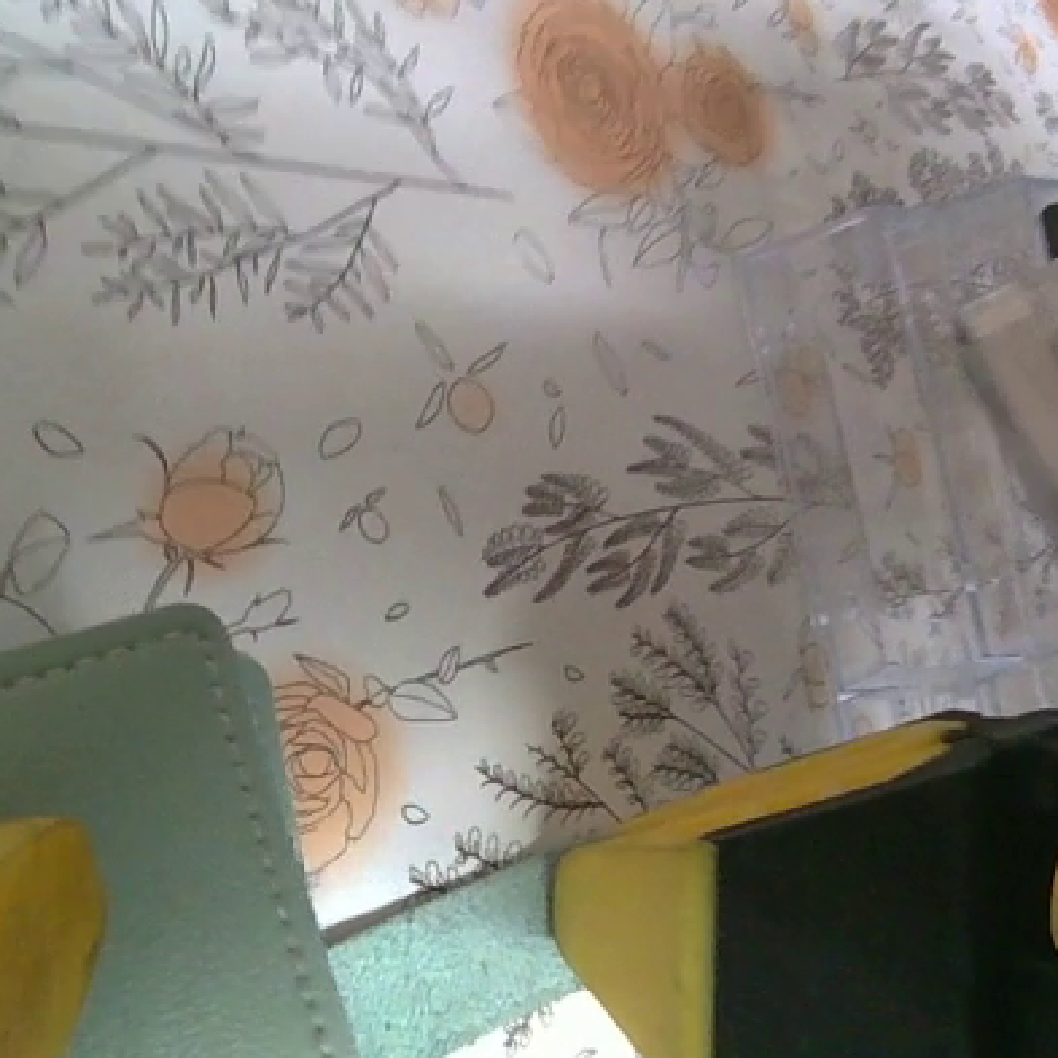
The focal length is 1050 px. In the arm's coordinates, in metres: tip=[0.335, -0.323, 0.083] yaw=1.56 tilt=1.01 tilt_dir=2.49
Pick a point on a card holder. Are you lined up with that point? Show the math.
Card holder: at (170, 771)
Going straight down, the gripper lands at: (276, 840)
Offset right in the image ≈ -0.024 m
Offset up in the image ≈ 0.008 m
Image right, in the arm's axes = (cos(yaw), sin(yaw)) = (cos(1.56), sin(1.56)) = (0.011, 1.000)
Image up, in the arm's axes = (-sin(yaw), cos(yaw)) = (-1.000, 0.011)
Move = offset right × image right + offset up × image up = -0.024 × (0.011, 1.000) + 0.008 × (-1.000, 0.011) = (-0.008, -0.024) m
Goal = tip + move = (0.335, -0.323) + (-0.008, -0.024) = (0.327, -0.347) m
Distance to move = √((-0.008)² + (-0.024)²) = 0.025 m
Lined up (within 0.02 m)? 0.025 ≥ 0.02, so no
